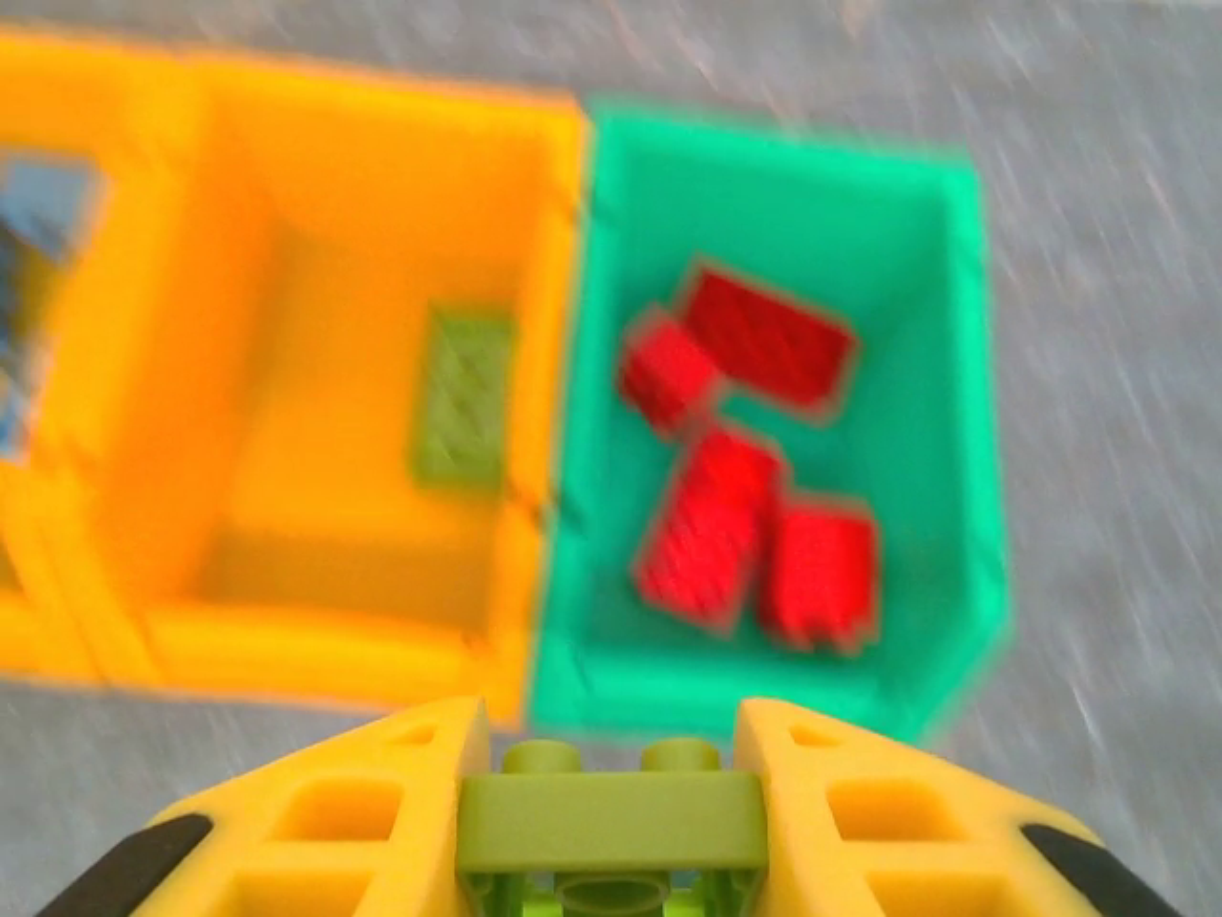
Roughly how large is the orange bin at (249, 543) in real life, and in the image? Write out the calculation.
True size ≈ 18.4 cm
Edges: (264, 694), (332, 69)
Size in the image = √((332 - 264)² + (694 - 69)²) = 629 px
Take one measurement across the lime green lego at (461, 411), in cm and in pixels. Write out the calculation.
True size ≈ 6.6 cm
Edges: (455, 484), (470, 309)
Size in the image = √((470 - 455)² + (484 - 309)²) = 176 px
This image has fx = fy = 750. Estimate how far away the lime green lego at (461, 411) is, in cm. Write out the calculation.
Distance from the camera = focal length · true size / size in the image = 750 · 6.6 / 176 = 28.1 cm
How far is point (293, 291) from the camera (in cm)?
28.1
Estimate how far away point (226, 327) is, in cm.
24.0
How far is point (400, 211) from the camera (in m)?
0.264
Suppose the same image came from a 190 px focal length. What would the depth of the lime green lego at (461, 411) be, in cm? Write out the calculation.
Distance from the camera = focal length · true size / size in the image = 190 · 6.6 / 176 = 7.1 cm
